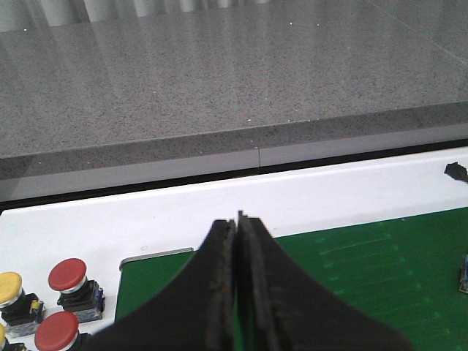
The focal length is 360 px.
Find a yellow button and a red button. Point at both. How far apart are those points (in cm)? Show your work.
Yellow button: pixel (10, 279), depth: about 37.0 cm
Red button: pixel (67, 274), depth: about 37.1 cm
Offset in the image plane: about 5.9 cm
Depth offset = 37.1 - 37.0 = 0.1 cm
Distance = sqrt(offset in the image plane^2 + depth offset^2) = sqrt(5.9^2 + 0.1^2) = 5.9 cm
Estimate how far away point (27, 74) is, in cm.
74.2
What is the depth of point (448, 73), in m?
0.598
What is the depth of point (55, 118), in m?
0.587
